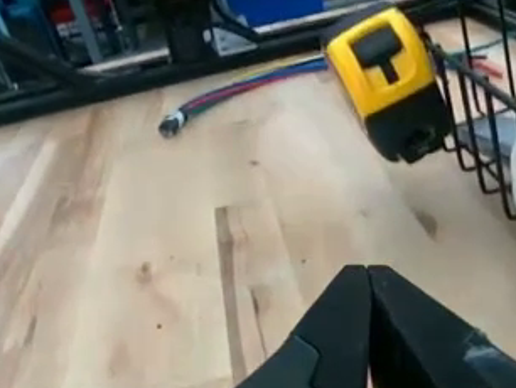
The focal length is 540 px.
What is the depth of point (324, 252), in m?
0.334
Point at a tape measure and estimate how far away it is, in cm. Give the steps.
Pixel: (375, 49)
Edges: (355, 13), (429, 152)
Apparent span = sqrt((429 - 355)^2 + (152 - 13)^2) = 157 px
True span: about 9.1 cm
Depth = focal length * true span / apparent span = 540 * 9.1 / 157 = 31.3 cm
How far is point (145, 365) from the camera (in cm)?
27.8
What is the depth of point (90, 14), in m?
2.221
